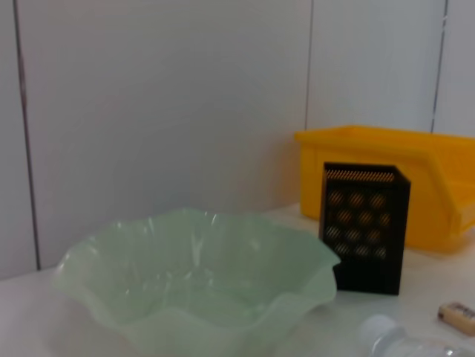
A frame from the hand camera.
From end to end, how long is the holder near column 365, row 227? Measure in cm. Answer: 12.7 cm
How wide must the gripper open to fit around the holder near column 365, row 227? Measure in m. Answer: 0.074 m
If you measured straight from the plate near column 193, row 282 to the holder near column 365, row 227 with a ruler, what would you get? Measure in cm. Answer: 16.7 cm
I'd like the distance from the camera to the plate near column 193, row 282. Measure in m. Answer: 0.427 m
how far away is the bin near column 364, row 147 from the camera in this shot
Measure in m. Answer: 0.540 m
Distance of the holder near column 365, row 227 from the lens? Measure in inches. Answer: 16.1 in
